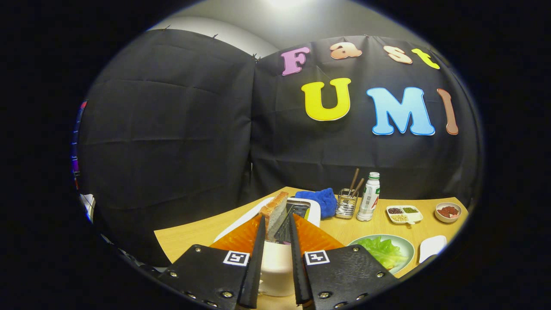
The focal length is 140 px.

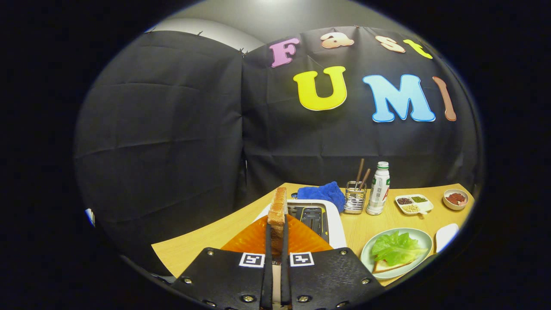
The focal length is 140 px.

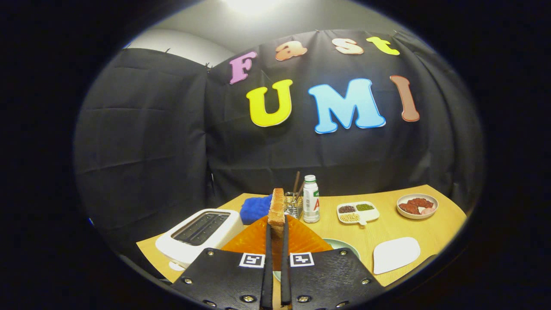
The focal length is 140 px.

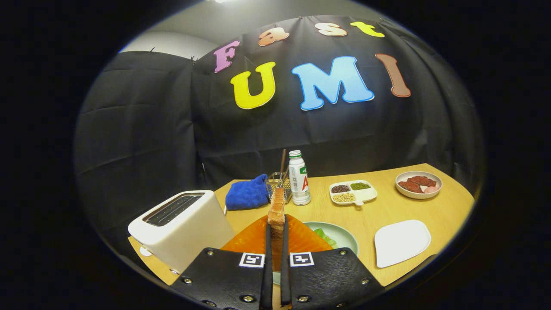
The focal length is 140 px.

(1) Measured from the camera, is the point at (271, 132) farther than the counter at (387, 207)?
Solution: Yes.
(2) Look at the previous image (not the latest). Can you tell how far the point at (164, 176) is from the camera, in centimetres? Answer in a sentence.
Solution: The point at (164, 176) has a depth from the camera of 70.9 centimeters.
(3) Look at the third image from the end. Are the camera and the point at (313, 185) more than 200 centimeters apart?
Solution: No.
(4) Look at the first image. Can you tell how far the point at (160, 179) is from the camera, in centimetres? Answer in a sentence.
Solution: The picture puts the point at (160, 179) at a depth of 57.3 centimeters.
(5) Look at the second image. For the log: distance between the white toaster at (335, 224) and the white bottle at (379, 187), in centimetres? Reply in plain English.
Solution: Straight-line distance, the white toaster at (335, 224) to the white bottle at (379, 187): 31.0 centimeters.
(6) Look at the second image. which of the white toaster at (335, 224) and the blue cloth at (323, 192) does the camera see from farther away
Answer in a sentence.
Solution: Comparing the blue cloth at (323, 192) and the white toaster at (335, 224), the more distant object is the blue cloth.
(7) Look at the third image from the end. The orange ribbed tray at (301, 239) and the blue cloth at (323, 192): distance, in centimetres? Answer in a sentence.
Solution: From the orange ribbed tray at (301, 239) to the blue cloth at (323, 192) it is 43.1 centimeters.
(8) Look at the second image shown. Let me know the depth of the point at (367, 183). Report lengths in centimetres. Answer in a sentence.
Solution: The camera's distance to the point at (367, 183) comes out to 60.7 centimeters.
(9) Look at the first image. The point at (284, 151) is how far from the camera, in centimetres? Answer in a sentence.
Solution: From the lens, the point at (284, 151) is about 94.1 centimeters away.
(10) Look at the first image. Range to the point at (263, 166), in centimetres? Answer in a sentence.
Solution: In camera coordinates, the point at (263, 166) has a depth of 107.0 centimeters.
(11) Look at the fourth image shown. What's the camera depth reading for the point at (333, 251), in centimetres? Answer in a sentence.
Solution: The distance from the camera to the point at (333, 251) is 6.3 centimeters.
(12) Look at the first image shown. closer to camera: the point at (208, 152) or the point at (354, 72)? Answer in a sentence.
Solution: In the comparison between the point at (208, 152) and the point at (354, 72), the closer to the camera is the point at (354, 72).
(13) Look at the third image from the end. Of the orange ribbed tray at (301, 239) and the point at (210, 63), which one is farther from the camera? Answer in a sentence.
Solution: From the camera's viewpoint, the farther of the point at (210, 63) and the orange ribbed tray at (301, 239) is the point at (210, 63).
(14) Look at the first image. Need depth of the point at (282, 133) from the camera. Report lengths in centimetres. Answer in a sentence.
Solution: The distance from the camera to the point at (282, 133) is 93.6 centimeters.
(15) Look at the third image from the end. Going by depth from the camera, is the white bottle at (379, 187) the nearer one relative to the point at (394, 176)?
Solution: Yes.
